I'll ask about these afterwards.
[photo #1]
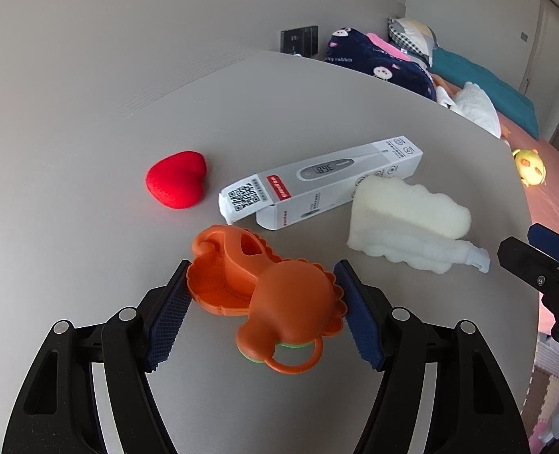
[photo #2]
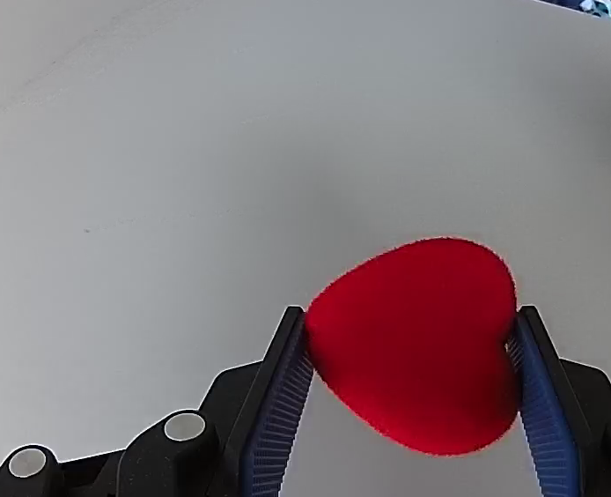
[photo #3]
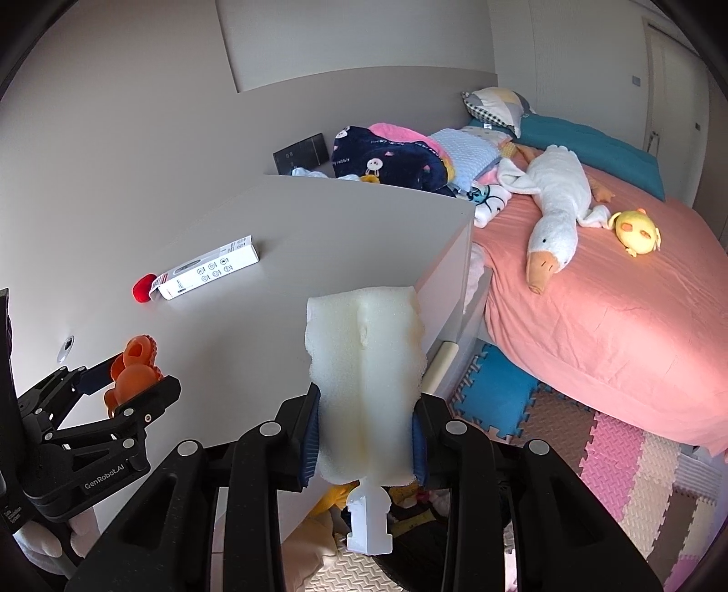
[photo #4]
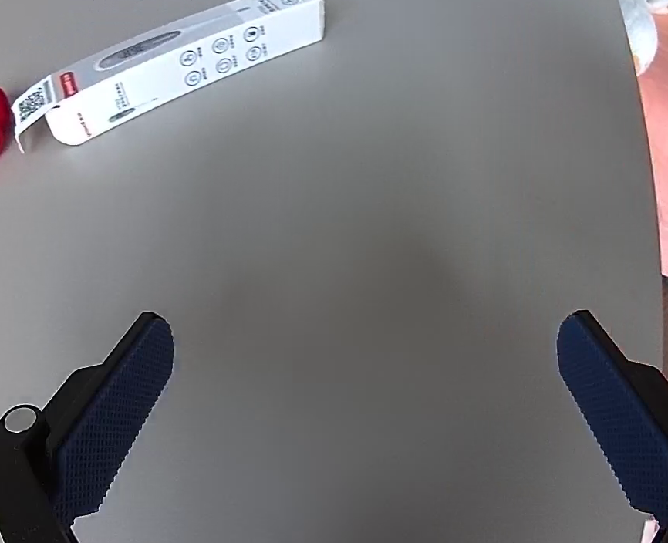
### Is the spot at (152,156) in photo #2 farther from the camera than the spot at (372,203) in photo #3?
No

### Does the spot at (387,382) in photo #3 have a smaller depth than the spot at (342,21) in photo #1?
Yes

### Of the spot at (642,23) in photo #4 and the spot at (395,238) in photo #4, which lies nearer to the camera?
spot at (395,238) in photo #4

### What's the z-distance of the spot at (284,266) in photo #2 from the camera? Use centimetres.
24.4

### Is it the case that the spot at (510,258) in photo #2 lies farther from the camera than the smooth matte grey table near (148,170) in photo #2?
No

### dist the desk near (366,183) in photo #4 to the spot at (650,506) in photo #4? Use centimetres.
15.2

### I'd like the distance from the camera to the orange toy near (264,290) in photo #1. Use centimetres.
9.2

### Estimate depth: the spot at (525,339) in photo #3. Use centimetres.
75.5

